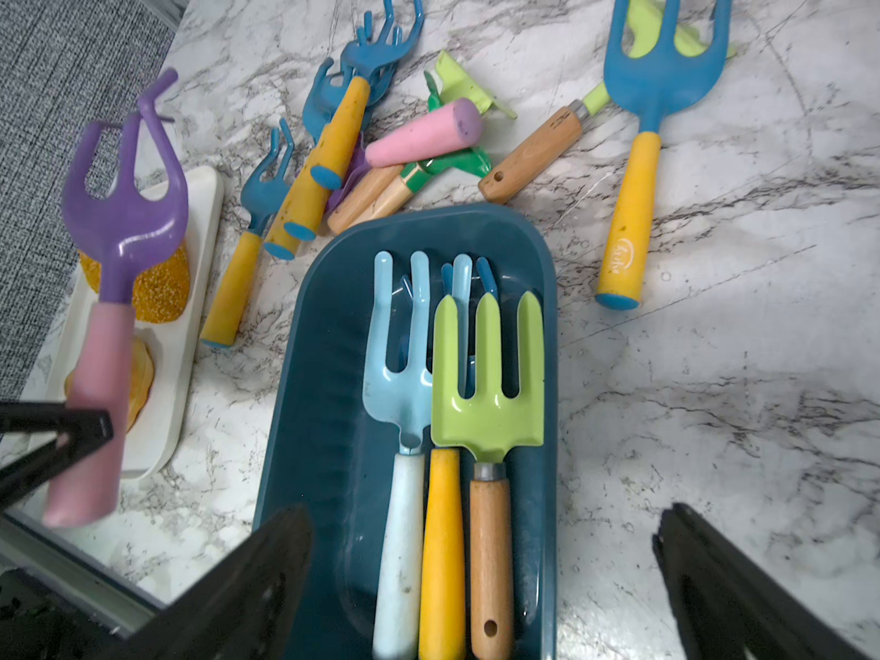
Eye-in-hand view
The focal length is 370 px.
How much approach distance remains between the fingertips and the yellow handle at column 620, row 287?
135 mm
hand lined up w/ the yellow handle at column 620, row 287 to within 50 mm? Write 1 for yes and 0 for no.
0
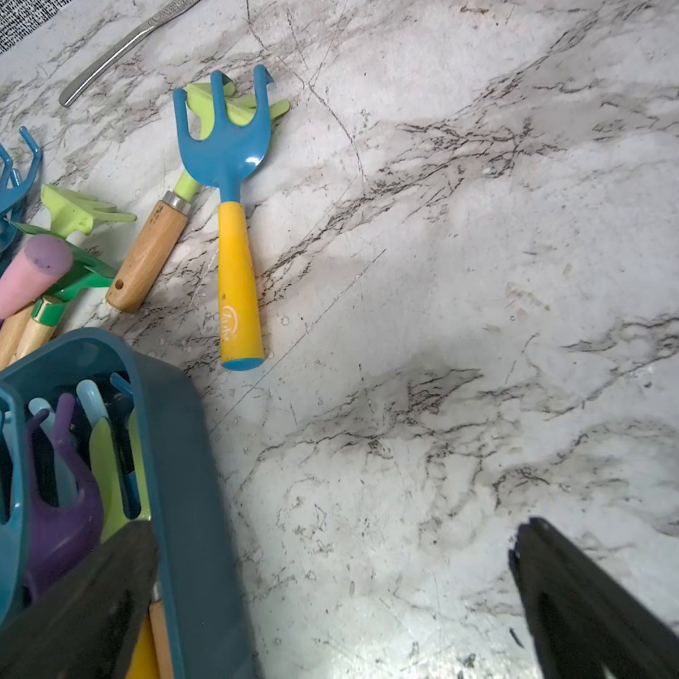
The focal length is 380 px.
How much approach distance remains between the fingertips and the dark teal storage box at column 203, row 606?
41 mm
